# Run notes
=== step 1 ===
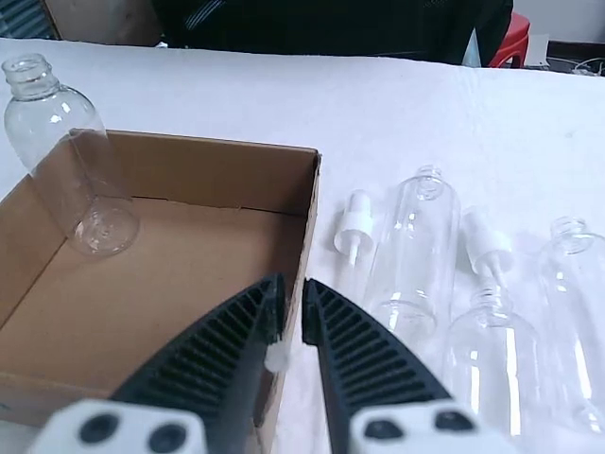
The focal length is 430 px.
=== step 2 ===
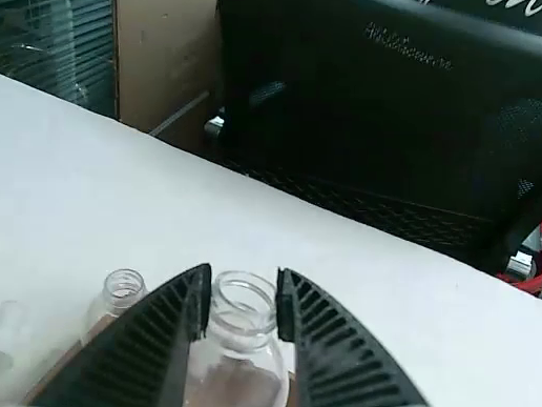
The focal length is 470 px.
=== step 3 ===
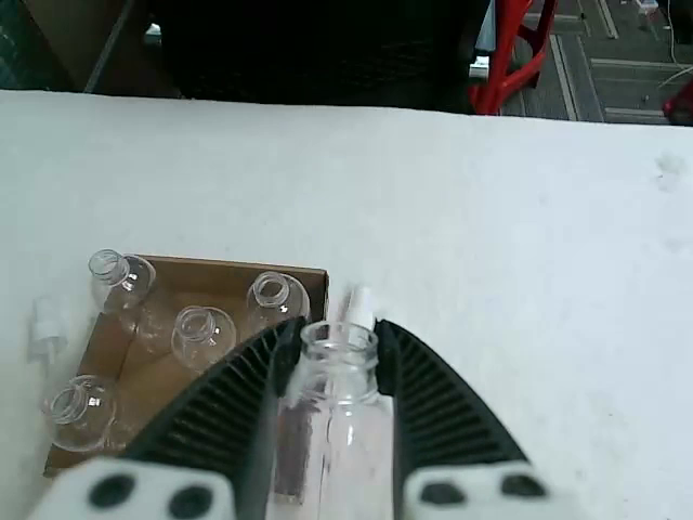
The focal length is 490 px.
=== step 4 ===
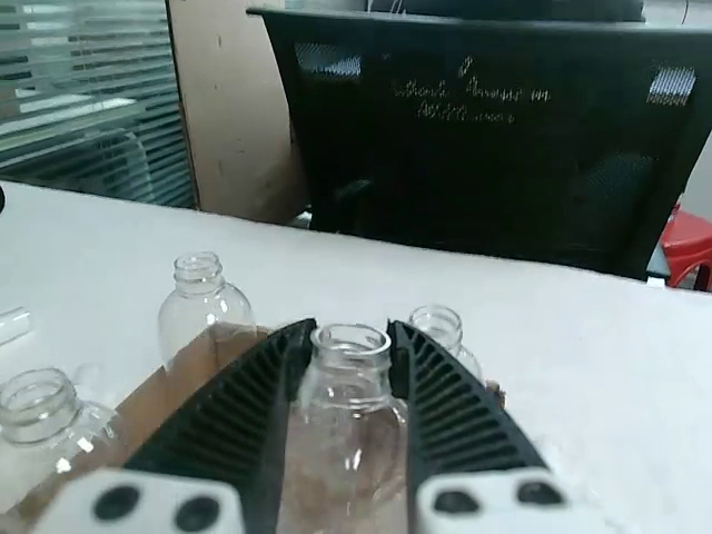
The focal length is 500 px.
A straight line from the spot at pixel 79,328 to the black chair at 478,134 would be 0.417 m long.
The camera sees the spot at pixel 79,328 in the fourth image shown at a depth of 0.373 m.
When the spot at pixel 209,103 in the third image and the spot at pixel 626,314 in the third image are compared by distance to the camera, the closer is the spot at pixel 626,314 in the third image.
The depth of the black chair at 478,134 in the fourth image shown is 0.538 m.
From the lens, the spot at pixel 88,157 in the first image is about 0.225 m away.
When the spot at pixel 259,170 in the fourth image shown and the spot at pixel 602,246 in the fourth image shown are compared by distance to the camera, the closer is the spot at pixel 602,246 in the fourth image shown.
